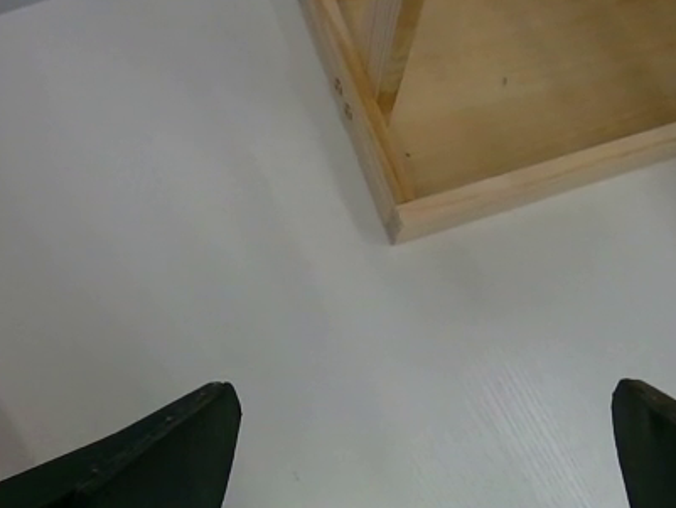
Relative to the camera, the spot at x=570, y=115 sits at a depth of 576 mm.
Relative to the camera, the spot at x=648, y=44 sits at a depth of 607 mm.
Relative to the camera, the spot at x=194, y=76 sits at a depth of 565 mm.
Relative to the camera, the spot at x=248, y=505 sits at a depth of 465 mm.
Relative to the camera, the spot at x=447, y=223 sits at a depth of 520 mm.
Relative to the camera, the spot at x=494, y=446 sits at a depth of 488 mm.
